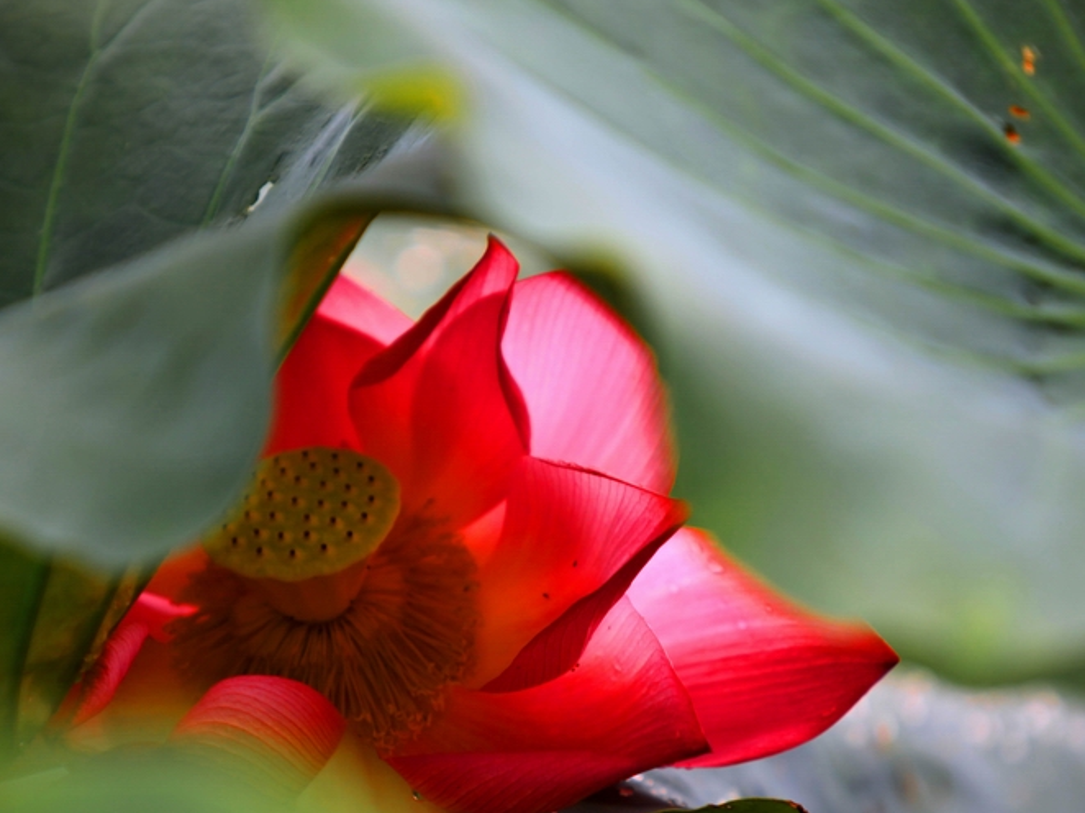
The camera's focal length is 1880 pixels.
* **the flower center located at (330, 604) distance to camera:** 13.4 inches
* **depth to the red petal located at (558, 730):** 12.5 inches
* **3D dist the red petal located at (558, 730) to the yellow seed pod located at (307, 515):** 2.2 inches
